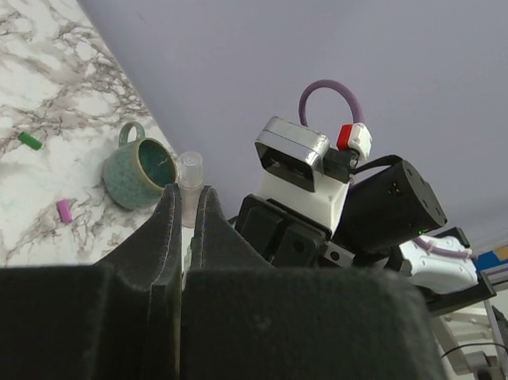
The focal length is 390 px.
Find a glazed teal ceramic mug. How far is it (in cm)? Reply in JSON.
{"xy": [138, 171], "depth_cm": 57.3}
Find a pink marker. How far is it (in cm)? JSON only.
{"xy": [64, 205], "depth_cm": 53.2}
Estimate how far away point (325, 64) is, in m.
0.740
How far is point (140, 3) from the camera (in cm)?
81.9
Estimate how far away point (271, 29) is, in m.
0.752
